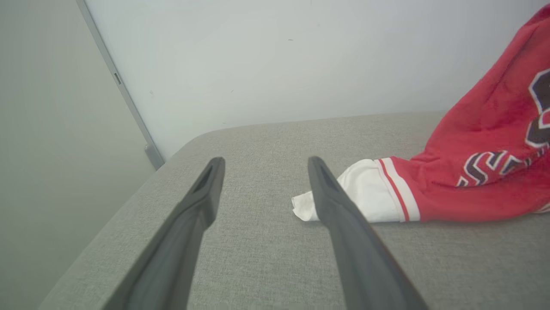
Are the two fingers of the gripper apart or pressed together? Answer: Apart
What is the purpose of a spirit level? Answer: A spirit level is used to check whether a surface is horizontal or vertical.
Distance of the point at <97, 106> from the lens? Use m. Answer: Approx. 0.651 m.
How far away does the sleeve at <365, 193> sit from the point where this was shot? Use m. Answer: Approx. 0.227 m.
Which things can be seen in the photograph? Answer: The photograph shows two dark gripper fingers, a red and white cloth item with lettering, a grey surface and pale walls.
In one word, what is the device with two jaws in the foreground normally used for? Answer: Grasping
nearer the camera? the point at <181, 211> or the point at <53, 271> Answer: The point at <181, 211>.
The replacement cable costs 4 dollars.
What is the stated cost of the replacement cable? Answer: The replacement cable costs 4 dollars.
